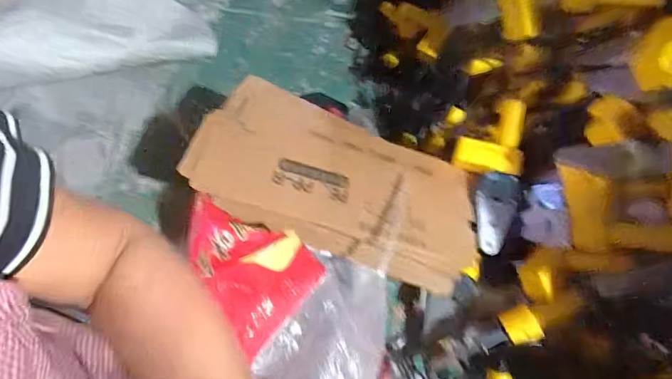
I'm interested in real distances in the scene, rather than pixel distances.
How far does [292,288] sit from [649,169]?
550mm

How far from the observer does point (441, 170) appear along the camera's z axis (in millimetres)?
754

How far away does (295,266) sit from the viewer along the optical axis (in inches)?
22.68

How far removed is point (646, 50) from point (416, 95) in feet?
1.53

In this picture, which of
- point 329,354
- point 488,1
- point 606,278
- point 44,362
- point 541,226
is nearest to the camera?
point 44,362

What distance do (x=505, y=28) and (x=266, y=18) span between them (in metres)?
0.69

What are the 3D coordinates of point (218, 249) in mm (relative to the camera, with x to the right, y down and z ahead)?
(-185, 95, 658)

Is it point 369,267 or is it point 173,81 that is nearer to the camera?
point 369,267

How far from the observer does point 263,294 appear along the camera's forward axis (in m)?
0.56

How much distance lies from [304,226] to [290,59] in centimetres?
65.2

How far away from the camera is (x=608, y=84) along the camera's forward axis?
702 millimetres

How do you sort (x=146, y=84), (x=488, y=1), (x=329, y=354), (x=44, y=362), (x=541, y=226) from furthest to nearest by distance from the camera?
(x=146, y=84)
(x=488, y=1)
(x=541, y=226)
(x=329, y=354)
(x=44, y=362)

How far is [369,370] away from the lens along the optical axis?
0.69 meters

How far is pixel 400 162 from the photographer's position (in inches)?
29.40

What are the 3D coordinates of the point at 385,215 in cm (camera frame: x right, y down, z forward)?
(8.4, 4.4, 70.7)

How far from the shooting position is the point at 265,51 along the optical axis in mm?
1189

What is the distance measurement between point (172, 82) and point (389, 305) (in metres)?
0.71

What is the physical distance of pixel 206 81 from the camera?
1008 millimetres

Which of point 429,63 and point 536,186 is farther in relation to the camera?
point 429,63

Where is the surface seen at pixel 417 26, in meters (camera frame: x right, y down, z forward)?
(0.197, -0.395, 1.006)

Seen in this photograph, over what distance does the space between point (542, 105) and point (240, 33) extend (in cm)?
80.9

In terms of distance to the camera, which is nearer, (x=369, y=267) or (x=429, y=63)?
(x=369, y=267)

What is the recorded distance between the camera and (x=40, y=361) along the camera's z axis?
0.22 m
